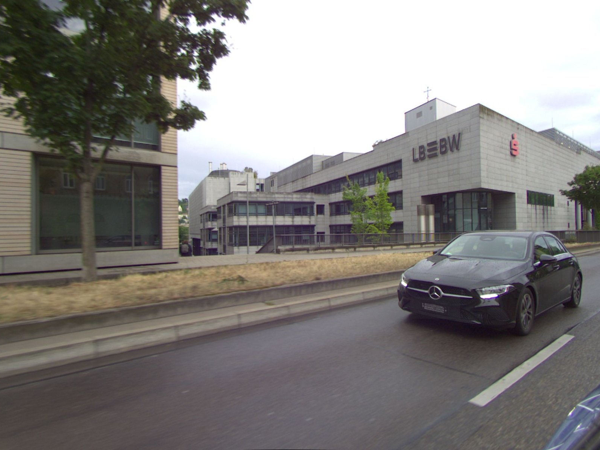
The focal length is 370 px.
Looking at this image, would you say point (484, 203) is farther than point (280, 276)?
Yes

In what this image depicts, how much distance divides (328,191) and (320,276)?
57.2m

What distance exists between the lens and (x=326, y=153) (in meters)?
71.5

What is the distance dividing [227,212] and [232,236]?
19.4ft

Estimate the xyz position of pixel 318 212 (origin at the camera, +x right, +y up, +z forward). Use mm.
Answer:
(3347, 2214, 67585)

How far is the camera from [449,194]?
1545 inches

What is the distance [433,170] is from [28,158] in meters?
36.8

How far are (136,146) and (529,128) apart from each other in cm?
4369

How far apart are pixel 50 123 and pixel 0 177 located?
17.5 feet

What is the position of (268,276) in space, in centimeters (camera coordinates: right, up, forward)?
(-61, -97, 722)

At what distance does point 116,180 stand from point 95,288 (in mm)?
11518

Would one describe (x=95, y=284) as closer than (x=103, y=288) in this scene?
No

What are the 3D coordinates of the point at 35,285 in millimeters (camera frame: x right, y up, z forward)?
(-5948, -1317, 8230)

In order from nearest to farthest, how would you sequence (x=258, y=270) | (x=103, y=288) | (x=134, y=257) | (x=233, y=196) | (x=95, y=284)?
(x=103, y=288) < (x=95, y=284) < (x=258, y=270) < (x=134, y=257) < (x=233, y=196)

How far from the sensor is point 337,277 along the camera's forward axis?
759 cm

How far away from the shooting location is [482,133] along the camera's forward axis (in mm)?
34283

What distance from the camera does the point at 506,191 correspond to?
4135 centimetres

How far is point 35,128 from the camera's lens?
24.8 ft

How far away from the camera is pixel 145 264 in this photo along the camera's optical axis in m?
14.3

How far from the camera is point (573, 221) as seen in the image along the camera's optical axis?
54167 millimetres

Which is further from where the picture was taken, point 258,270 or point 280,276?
point 258,270

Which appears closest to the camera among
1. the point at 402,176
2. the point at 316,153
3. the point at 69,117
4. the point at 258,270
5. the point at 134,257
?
the point at 69,117

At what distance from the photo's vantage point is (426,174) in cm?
4271
